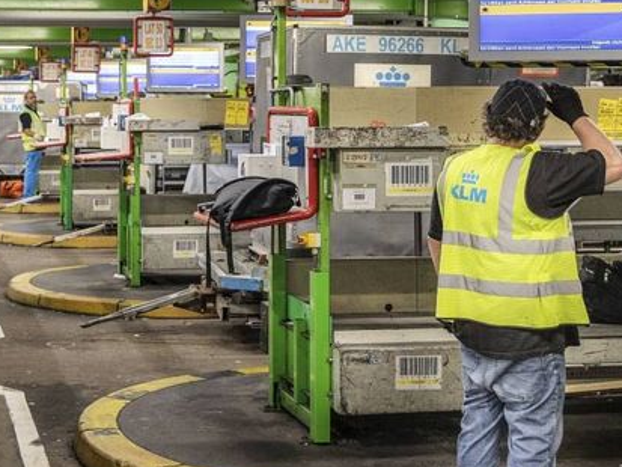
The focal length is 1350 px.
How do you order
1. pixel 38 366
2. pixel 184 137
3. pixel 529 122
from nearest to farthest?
pixel 529 122 → pixel 38 366 → pixel 184 137

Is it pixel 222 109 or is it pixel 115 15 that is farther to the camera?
pixel 115 15

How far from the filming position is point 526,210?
565cm

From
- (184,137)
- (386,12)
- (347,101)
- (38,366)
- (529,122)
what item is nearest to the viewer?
(529,122)

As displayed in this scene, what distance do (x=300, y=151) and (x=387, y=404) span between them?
2195mm

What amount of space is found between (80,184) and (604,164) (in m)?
19.3

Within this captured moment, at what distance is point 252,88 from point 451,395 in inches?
332

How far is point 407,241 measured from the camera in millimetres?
10599

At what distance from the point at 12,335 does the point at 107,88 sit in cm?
1656

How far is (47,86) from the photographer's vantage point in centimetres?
3204

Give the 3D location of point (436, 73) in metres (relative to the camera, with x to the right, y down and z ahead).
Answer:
(1.21, -1.55, 13.06)

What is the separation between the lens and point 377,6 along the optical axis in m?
20.9

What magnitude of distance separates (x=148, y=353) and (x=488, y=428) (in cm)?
669

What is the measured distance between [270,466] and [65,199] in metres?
16.9

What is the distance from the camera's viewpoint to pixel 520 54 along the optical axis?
364 inches

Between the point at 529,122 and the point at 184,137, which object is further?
the point at 184,137

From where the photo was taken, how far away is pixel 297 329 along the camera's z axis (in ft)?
28.1

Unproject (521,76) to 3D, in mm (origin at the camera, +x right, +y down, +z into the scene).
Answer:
(1586, -1185, 10146)

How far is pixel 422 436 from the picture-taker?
8332mm

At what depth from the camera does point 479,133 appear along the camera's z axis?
8750mm

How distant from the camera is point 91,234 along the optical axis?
22270 mm

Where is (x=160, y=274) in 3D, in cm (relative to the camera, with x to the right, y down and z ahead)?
(-180, 49, 1623)

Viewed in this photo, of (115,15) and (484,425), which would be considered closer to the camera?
(484,425)
